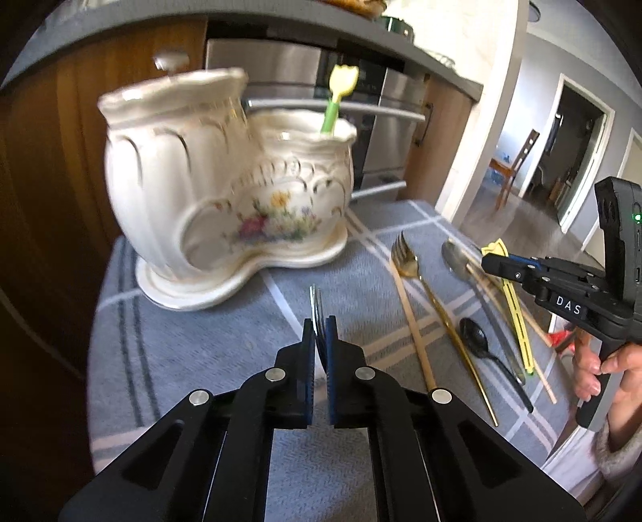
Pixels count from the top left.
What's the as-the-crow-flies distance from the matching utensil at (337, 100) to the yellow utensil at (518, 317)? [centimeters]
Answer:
23.8 cm
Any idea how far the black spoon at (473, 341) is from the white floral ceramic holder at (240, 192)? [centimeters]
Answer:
20.5 cm
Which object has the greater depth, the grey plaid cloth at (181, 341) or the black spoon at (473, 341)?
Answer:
the black spoon
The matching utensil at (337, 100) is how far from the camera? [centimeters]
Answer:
15.9 cm
